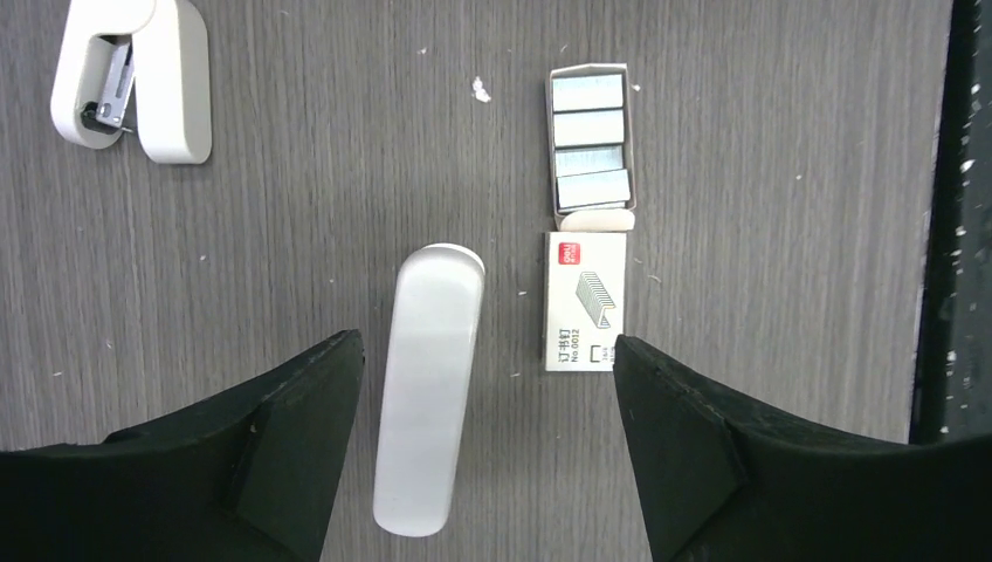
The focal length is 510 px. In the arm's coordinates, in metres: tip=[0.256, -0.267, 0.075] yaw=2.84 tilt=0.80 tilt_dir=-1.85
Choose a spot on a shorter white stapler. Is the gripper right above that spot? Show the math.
Shorter white stapler: at (132, 55)
Spot straight below the gripper: (490, 316)
Error right in the picture ≈ -0.126 m
Error up in the picture ≈ 0.096 m
Picture right, in the arm's axes = (cos(yaw), sin(yaw)) = (cos(2.84), sin(2.84)) = (-0.955, 0.297)
Picture up, in the arm's axes = (-sin(yaw), cos(yaw)) = (-0.297, -0.955)
Move = error right × picture right + error up × picture up = -0.126 × (-0.955, 0.297) + 0.096 × (-0.297, -0.955) = (0.092, -0.129) m
Goal = tip + move = (0.256, -0.267) + (0.092, -0.129) = (0.348, -0.396) m
Length of the move = √(0.092² + (-0.129)²) = 0.158 m
Lined up (within 0.02 m)? 0.158 ≥ 0.02, so no
